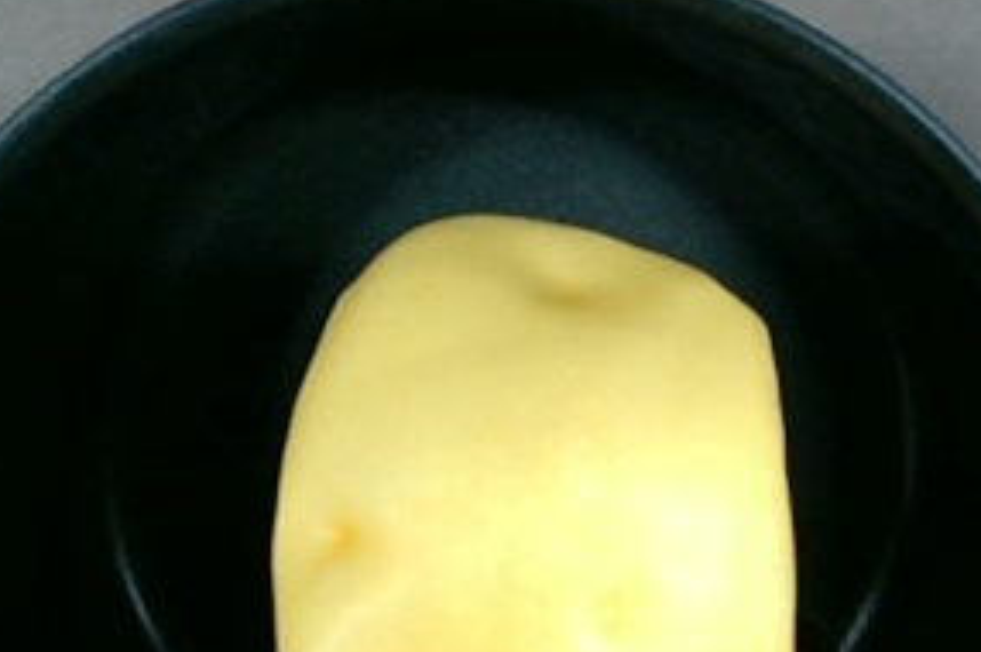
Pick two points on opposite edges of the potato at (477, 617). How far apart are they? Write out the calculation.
Actual span ≈ 5.0 cm
Endpoints: (276, 617), (794, 617)
Span in pixels = 794 − 276 = 518 px
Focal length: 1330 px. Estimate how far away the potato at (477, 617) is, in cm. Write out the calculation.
Distance = focal length × actual span / span in pixels = 1330 × 5.0 / 518 = 12.8 cm
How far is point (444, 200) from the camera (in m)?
0.225
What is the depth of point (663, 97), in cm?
22.2
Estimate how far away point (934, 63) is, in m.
0.251
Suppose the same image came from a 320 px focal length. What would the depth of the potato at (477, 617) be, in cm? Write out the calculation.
Distance = focal length × actual span / span in pixels = 320 × 5.0 / 518 = 3.1 cm
